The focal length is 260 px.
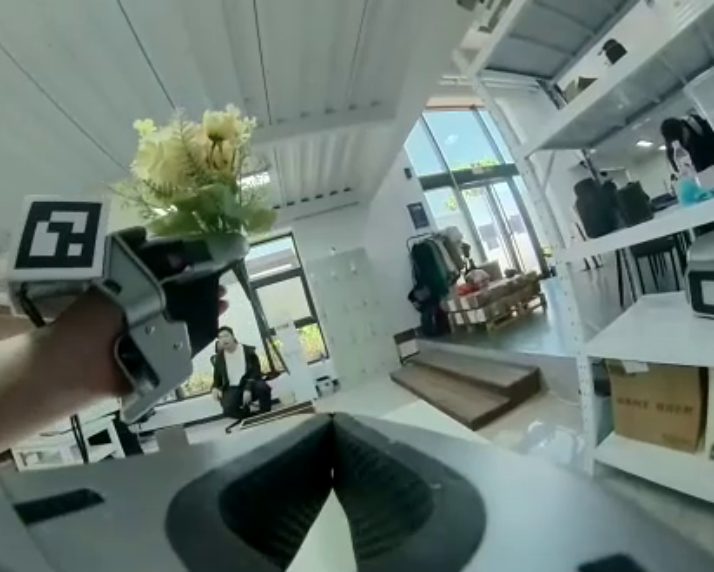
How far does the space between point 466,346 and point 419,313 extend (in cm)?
132.4

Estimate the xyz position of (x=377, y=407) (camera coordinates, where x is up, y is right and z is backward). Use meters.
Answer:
(-1.193, 0.217, -2.440)

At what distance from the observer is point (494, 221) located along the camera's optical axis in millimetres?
4869

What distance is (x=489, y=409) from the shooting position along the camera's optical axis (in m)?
1.622

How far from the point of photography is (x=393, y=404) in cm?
241.8

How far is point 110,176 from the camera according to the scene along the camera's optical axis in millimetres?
1703

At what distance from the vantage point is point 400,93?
2131mm

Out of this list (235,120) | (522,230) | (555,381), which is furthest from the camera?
(522,230)

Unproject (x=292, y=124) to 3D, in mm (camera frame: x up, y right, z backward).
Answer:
(1478, -563, -2124)

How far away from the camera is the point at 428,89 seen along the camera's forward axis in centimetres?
194.7

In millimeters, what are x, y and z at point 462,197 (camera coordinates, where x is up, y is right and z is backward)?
(1708, 2065, -4812)

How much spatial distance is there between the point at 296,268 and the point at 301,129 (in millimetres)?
2312

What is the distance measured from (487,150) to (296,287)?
16.537 feet

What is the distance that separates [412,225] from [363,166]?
127.5cm

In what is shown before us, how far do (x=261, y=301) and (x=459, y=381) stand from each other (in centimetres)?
304.2

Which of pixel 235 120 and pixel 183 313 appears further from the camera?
pixel 235 120

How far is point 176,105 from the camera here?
144.1 centimetres

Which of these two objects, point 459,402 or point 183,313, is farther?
point 459,402

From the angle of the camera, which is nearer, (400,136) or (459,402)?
(459,402)

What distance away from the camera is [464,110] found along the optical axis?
533.0 centimetres

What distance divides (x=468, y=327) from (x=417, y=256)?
1.255 metres

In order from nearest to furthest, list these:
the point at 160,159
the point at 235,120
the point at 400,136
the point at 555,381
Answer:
the point at 160,159 → the point at 235,120 → the point at 555,381 → the point at 400,136

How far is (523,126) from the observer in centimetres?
525.2
